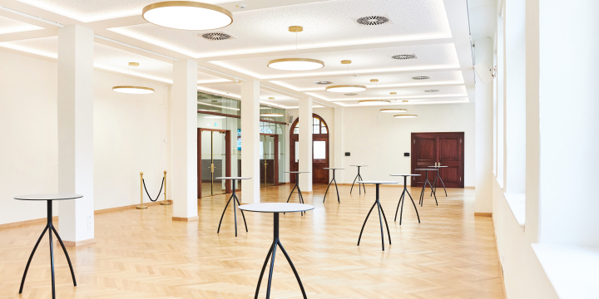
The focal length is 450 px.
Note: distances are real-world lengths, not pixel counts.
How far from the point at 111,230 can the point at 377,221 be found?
4.58 m

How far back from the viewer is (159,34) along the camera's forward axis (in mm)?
6977

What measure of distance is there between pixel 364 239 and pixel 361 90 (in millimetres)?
3953

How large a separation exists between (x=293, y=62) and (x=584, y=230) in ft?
17.5

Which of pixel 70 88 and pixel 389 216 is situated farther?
pixel 389 216

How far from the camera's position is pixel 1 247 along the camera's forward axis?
6.05 meters

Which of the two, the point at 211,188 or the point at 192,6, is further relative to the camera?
the point at 211,188

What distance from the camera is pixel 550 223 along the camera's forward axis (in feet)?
4.98

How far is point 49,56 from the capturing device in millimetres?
8297

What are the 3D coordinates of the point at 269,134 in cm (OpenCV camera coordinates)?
(-118, -57, 1738)

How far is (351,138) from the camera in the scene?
58.4 ft

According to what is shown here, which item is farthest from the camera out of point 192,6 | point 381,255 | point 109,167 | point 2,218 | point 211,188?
point 211,188

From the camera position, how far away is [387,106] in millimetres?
17266

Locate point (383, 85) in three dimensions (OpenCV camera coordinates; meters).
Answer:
(2.35, -1.77, 12.42)

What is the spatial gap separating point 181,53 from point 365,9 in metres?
3.76

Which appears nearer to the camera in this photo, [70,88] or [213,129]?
[70,88]

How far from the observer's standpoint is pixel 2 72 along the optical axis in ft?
25.5

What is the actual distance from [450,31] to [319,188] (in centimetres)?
979

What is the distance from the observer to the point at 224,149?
45.5 feet

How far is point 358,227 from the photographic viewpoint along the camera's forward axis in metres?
7.47

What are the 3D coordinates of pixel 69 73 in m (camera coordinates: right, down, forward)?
(-3.24, -1.07, 6.28)

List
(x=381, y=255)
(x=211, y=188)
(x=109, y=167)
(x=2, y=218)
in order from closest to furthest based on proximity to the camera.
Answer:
(x=381, y=255) < (x=2, y=218) < (x=109, y=167) < (x=211, y=188)

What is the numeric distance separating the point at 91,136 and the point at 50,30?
1.63 meters
